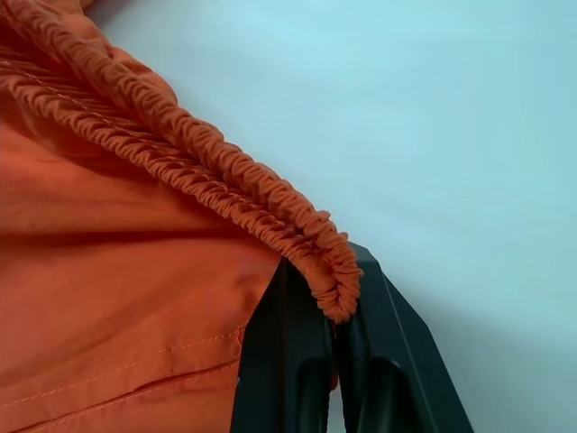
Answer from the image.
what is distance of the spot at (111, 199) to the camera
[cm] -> 10.1 centimeters
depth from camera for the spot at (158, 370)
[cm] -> 9.4 centimeters
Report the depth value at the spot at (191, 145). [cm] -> 6.9 centimeters
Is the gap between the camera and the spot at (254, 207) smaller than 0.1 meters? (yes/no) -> Yes
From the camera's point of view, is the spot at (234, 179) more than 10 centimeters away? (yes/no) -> No
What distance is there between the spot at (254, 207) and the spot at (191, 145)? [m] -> 0.017 meters
